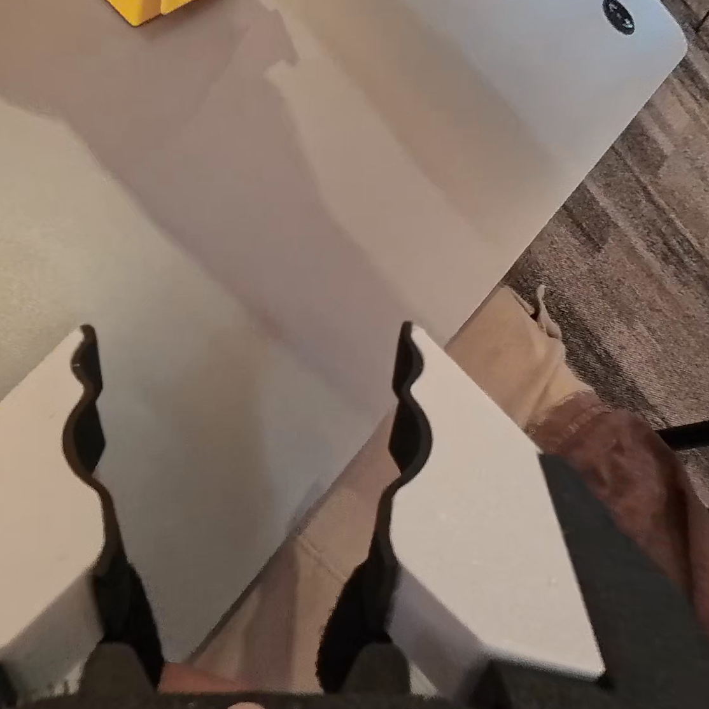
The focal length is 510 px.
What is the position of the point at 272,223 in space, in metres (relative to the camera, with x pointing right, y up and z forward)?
(-0.043, 0.061, 0.244)

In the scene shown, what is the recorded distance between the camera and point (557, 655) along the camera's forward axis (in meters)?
0.065

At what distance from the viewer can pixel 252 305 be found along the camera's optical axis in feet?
0.738

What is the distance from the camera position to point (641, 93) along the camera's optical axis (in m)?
0.460

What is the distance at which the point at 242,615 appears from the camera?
0.189 metres

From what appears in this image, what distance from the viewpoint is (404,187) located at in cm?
29.7

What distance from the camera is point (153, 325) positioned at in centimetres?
19.8

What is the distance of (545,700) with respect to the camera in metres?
0.060

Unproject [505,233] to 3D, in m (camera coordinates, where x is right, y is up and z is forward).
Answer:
(0.080, 0.068, 0.329)

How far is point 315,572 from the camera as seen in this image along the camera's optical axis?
0.714 ft

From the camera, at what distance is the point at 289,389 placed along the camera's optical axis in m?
0.222
